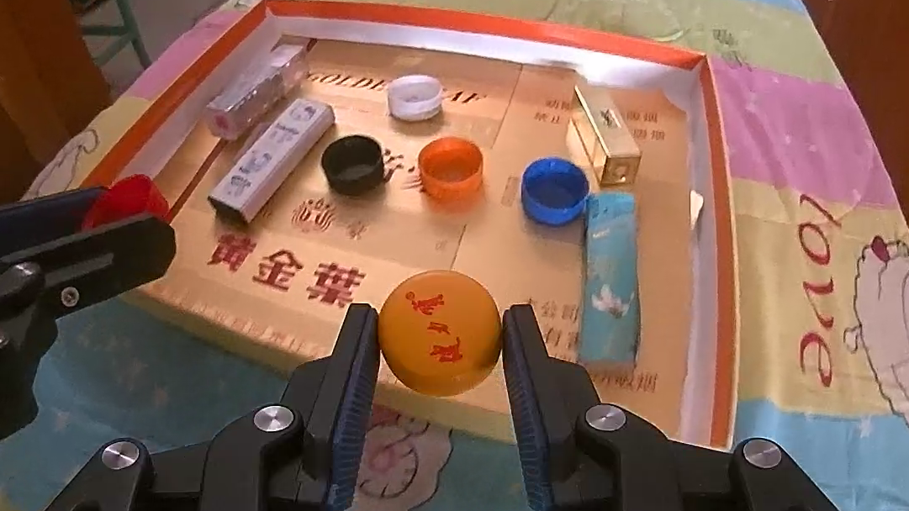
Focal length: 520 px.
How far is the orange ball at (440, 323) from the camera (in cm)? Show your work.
Physical size ≈ 3.0 cm
Endpoints: (440, 270), (440, 397)
Size in pixels = 397 - 270 = 127 px
Distance = focal length × physical size / size in pixels = 520 × 3.0 / 127 = 12.3 cm
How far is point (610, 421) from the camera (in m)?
0.076
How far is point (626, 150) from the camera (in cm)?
23.0
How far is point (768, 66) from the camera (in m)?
0.327
